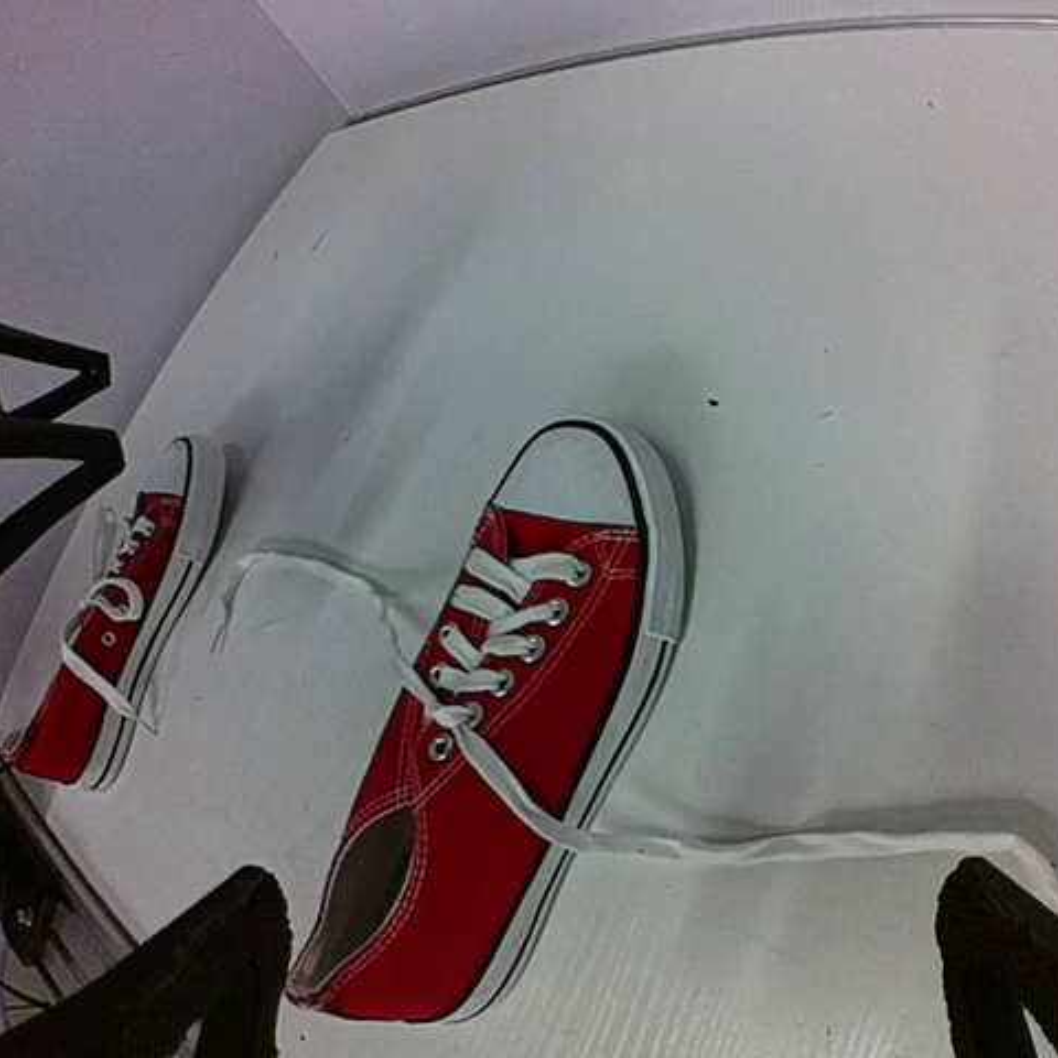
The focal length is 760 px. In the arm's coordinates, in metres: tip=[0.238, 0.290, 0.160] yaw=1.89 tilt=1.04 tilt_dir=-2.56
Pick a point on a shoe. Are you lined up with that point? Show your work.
Shoe: pixel (80, 732)
Spot straight below the gripper: (822, 911)
Gap right in the image: about -0.413 m
Gap up in the image: about 0.079 m
Image right, in the arm's axes = (cos(yaw), sin(yaw)) = (cos(1.89), sin(1.89)) = (-0.314, 0.949)
Image up, in the arm's axes = (-sin(yaw), cos(yaw)) = (-0.949, -0.314)
Move = gap right * image right + gap up * image up = -0.413 * (-0.314, 0.949) + 0.079 * (-0.949, -0.314) = (0.055, -0.417) m
New position = tip + move = (0.238, 0.290) + (0.055, -0.417) = (0.293, -0.127) m
Length of the move = sqrt(0.055^2 + (-0.417)^2) = 0.421 m
Lined up (within 0.02 m)? 0.421 >= 0.02, so no
